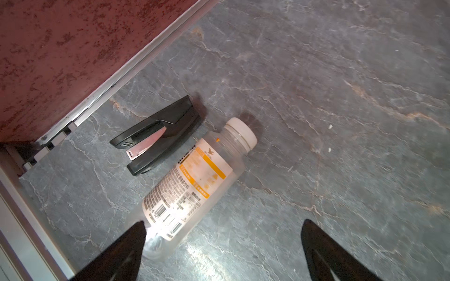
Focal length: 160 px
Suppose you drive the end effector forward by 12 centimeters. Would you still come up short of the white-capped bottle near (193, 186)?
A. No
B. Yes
A. No
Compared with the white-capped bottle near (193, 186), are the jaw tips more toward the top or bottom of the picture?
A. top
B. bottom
B. bottom
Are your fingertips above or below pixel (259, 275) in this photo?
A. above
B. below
A. above
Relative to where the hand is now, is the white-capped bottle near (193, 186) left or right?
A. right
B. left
B. left
